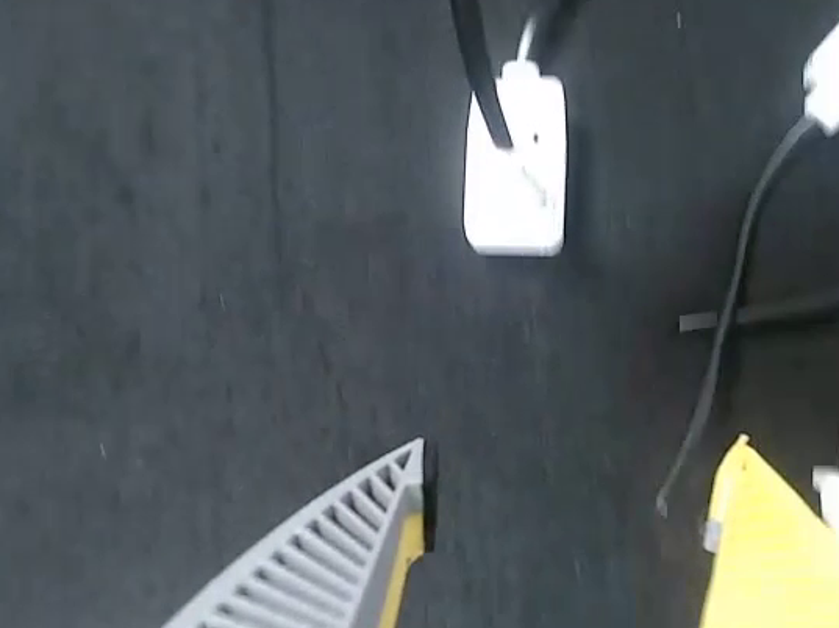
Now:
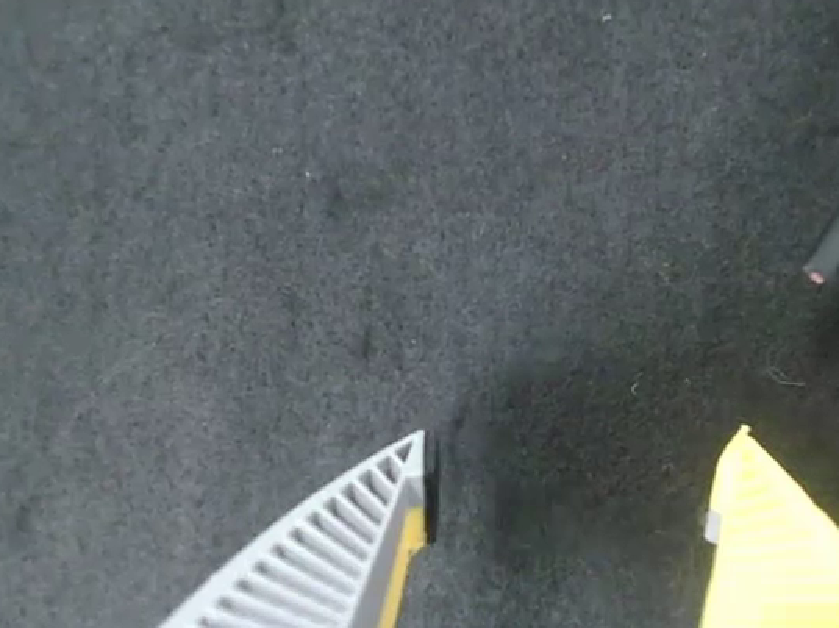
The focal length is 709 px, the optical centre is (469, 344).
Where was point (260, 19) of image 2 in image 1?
[310, 350]
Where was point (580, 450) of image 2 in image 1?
[551, 609]
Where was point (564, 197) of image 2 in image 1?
[518, 442]
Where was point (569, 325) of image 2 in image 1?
[532, 526]
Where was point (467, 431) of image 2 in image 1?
[475, 605]
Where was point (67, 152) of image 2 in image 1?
[195, 449]
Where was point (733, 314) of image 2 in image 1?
[637, 507]
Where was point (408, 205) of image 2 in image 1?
hidden
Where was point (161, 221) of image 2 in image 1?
[260, 487]
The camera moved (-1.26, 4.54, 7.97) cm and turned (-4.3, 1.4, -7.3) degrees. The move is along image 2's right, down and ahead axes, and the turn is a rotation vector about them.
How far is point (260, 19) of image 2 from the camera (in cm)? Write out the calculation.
Same point in image 1: (310, 350)
Lens distortion: small
Corrected for the turn = (310, 350) rotated by (4.3, -1.4, 7.3) degrees = (295, 275)
Shift in y = 275 − 19 = 256 px
Pixels from centre = 275 − 344 = -69 px
Depth = (focal length × move down − pixels from centre × move ahead) ÷ shift = (709 × 4.54 − (-69) × 7.97) ÷ 256 = (3218.86 − (-549.93)) ÷ 256 = 3768.79 ÷ 256 = 14.7 cm
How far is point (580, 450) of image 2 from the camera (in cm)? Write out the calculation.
Same point in image 1: (551, 609)
Lens distortion: small
Corrected for the turn = (551, 609) rotated by (4.3, -1.4, 7.3) degrees = (502, 556)
Shift in y = 556 − 450 = 106 px
Pixels from centre = 556 − 344 = 212 px
Depth = (focal length × move down − pixels from centre × move ahead) ÷ shift = (709 × 4.54 − 212 × 7.97) ÷ 106 = (3218.86 − 1689.64) ÷ 106 = 1529.22 ÷ 106 = 14.4 cm
